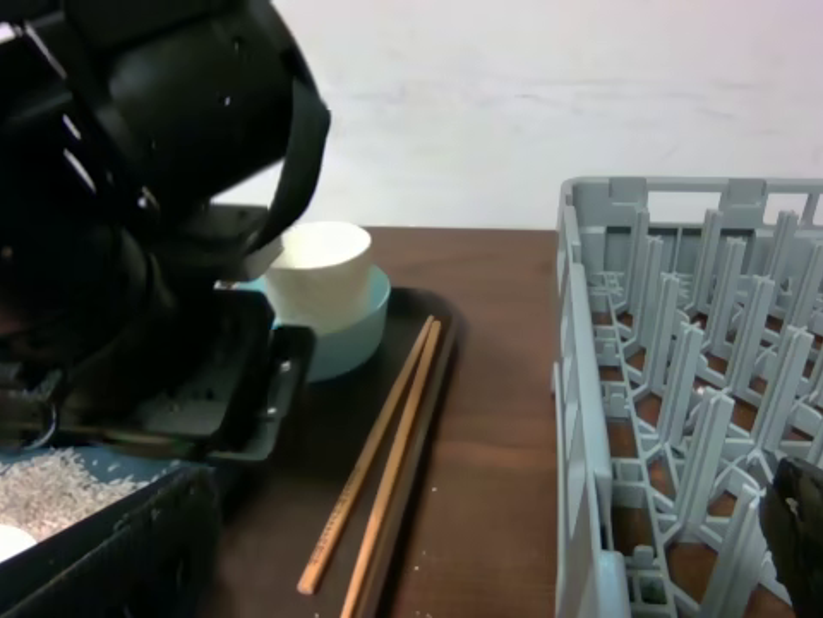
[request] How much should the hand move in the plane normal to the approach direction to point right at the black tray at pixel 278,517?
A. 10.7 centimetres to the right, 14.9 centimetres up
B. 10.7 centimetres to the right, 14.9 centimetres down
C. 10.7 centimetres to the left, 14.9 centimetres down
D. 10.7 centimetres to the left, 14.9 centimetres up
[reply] C
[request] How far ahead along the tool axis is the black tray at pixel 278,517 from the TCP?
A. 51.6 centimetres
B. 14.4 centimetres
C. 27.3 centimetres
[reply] B
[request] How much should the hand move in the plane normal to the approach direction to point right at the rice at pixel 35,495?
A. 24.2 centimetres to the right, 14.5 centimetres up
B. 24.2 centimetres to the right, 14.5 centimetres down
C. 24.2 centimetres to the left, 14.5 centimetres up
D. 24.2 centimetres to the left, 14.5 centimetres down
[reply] D
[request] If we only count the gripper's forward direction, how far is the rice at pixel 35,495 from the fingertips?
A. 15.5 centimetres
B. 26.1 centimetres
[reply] A
